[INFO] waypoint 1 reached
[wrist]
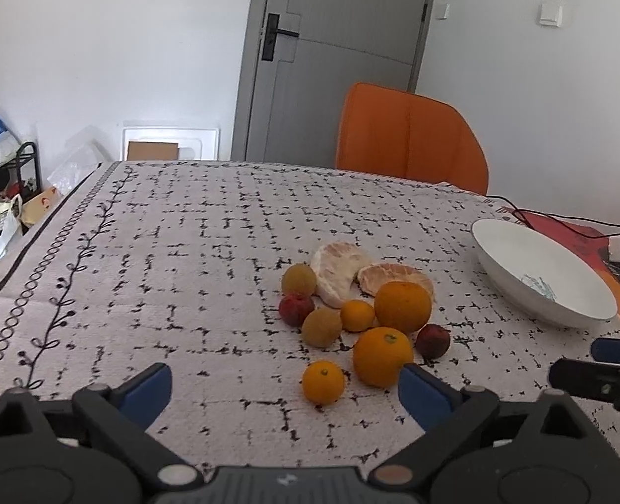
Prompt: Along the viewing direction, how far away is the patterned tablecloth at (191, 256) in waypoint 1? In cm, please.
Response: 30.0 cm

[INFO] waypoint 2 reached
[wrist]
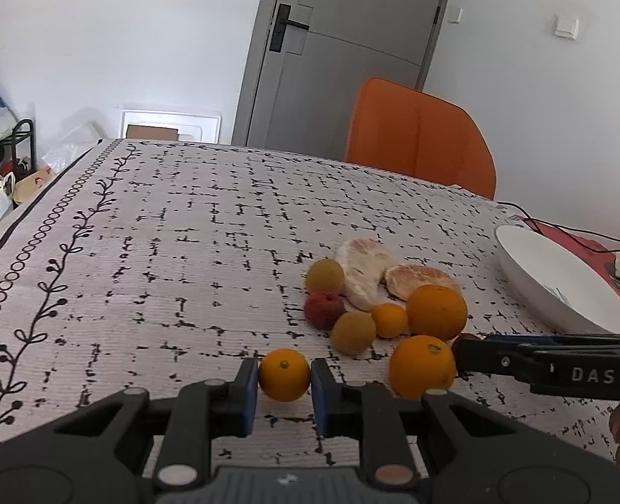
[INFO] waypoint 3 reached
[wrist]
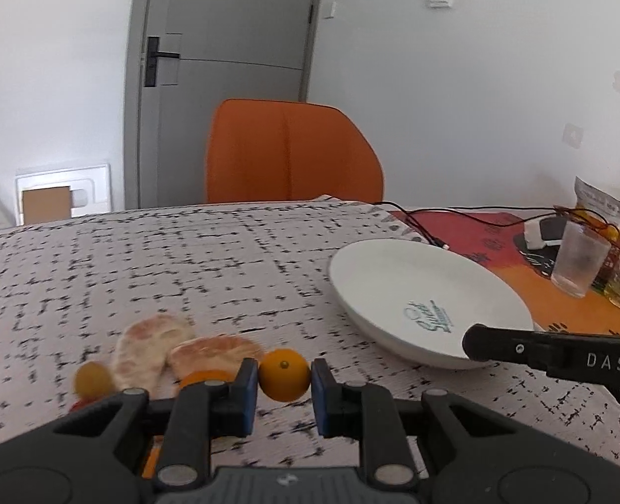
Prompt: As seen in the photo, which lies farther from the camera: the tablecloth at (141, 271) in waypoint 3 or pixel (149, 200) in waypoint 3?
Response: Pixel (149, 200) in waypoint 3

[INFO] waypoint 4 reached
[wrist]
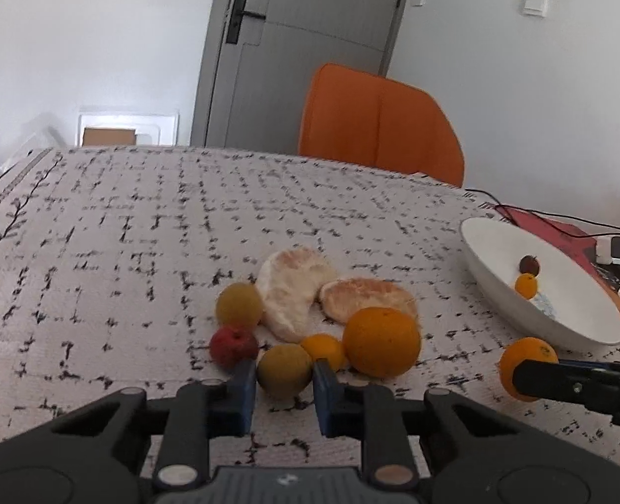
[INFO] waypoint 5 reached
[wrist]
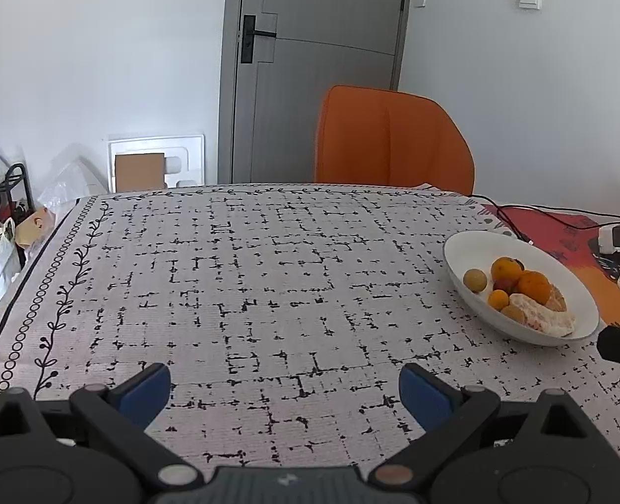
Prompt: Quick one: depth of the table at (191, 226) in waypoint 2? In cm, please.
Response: 28.6 cm

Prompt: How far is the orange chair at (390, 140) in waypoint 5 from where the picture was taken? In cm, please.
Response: 91.8 cm

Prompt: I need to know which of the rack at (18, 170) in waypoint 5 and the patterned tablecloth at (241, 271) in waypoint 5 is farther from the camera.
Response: The rack

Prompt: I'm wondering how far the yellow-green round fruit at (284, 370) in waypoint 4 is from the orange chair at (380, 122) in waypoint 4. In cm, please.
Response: 82.2 cm

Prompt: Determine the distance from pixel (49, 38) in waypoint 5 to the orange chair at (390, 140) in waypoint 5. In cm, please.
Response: 158.2 cm

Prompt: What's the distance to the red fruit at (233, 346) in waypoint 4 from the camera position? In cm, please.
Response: 17.0 cm

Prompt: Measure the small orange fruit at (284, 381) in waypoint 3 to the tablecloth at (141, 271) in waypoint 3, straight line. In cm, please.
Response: 26.3 cm

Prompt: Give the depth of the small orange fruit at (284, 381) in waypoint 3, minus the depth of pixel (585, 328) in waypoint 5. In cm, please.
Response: -17.3 cm

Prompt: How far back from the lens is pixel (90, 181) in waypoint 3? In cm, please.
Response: 144.2 cm

